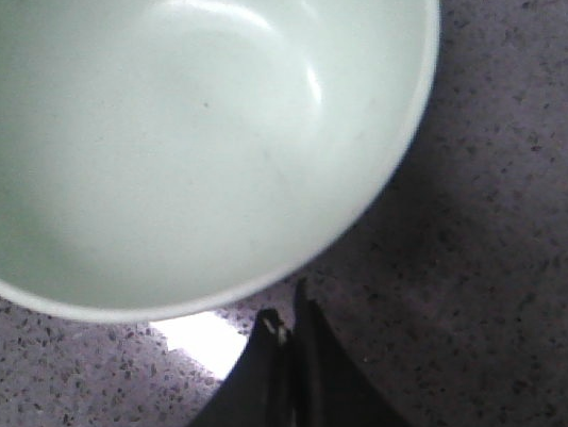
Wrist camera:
Can you tell how far the surface at 300,47 is from the camera?
[A] 16.7 centimeters [B] 31.8 centimeters
A
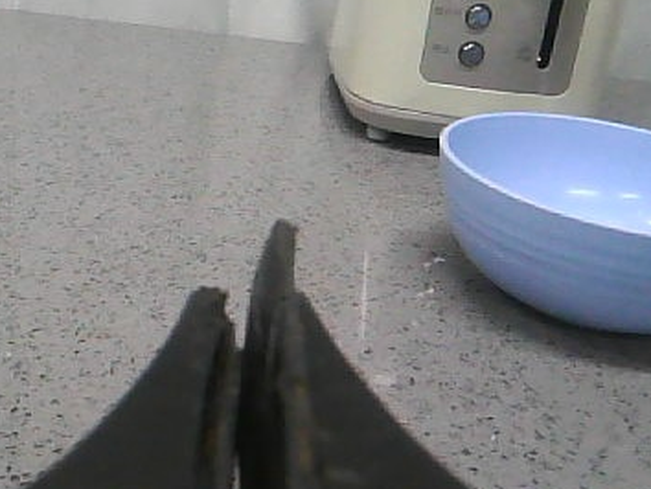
Can you tell how far the surface at 247,35 is from the camera?
[A] 24.5 centimeters [B] 42.9 centimeters [C] 75.1 centimeters
C
